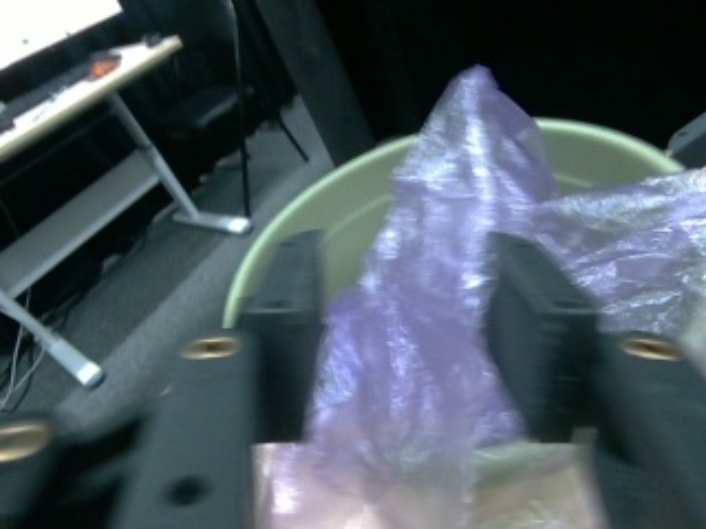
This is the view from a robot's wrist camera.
I wonder if pixel (276, 38) is further away from the camera than pixel (142, 333). Yes or no?
=> no
Compute the norm of the vector from pixel (426, 69) to pixel (276, 38). Give it in feet.
=> roughly 1.5 feet
Where along the depth axis is pixel (261, 142), counting from the camera, in feet?
=> roughly 8.2 feet
Which of these two is further from the camera: pixel (204, 124), pixel (296, 170)?
=> pixel (296, 170)
what is distance of pixel (137, 93) to the camera
Give it in feet.
=> roughly 6.6 feet
